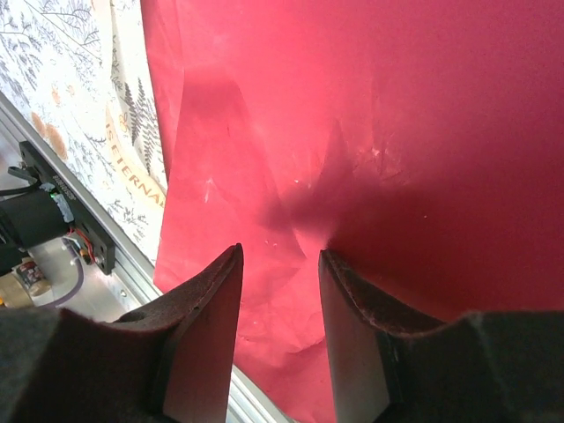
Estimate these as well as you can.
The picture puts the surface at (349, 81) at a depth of 120 millimetres.
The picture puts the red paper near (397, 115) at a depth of 114 millimetres.
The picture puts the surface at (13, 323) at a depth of 34 millimetres.
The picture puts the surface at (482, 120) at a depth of 102 millimetres.
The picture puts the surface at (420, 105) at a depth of 109 millimetres.
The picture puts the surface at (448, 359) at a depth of 39 millimetres.
